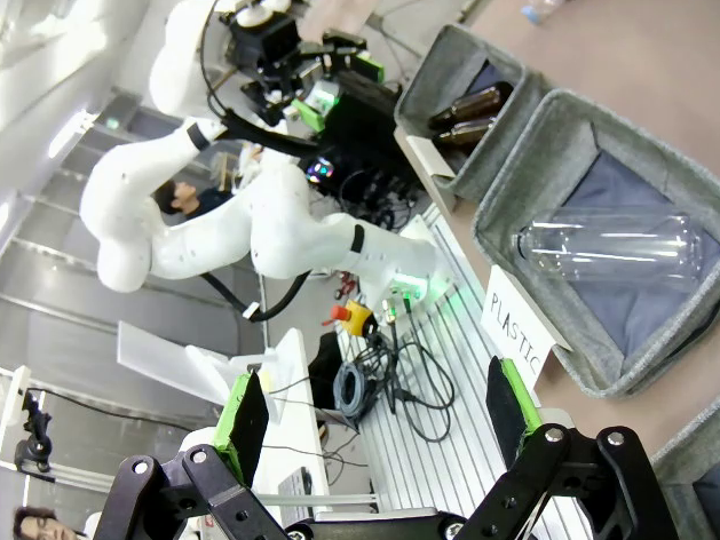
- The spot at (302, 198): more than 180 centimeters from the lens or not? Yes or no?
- no
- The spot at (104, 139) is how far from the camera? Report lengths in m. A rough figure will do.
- 4.09 meters
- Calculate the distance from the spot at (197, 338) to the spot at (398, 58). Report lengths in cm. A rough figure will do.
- 299 centimeters
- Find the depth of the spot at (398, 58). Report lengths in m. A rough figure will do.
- 1.57 meters
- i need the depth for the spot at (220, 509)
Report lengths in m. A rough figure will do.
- 0.08 meters
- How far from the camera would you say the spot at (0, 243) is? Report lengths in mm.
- 2515 millimeters
